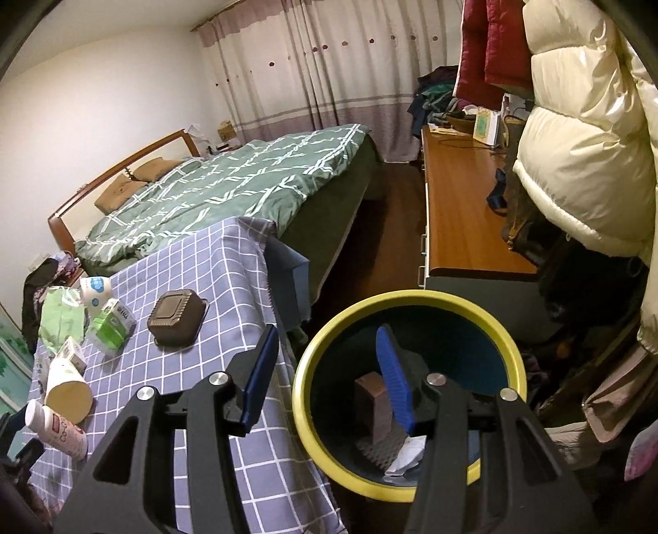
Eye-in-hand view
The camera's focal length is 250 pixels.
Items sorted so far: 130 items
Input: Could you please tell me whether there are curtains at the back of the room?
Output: Yes, there are long curtains at the back of the room.
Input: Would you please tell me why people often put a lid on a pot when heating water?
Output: A lid keeps heat in, so the water boils sooner.
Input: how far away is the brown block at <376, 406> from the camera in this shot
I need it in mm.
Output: 316 millimeters
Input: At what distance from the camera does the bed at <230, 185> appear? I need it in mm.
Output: 1230 millimeters
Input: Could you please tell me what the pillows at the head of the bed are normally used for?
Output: They are normally used to support a person's head while resting or sleeping.
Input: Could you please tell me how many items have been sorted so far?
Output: So far, 130 items have been sorted.
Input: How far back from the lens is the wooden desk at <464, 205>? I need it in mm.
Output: 646 millimeters
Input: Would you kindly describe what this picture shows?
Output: The picture shows a bedroom with a green-covered bed, a checked cloth holding several small items, a yellow-rimmed bin, a wooden-topped desk and some hanging clothes, with two dark grippers in the foreground.
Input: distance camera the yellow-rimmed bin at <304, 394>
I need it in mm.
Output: 223 millimeters
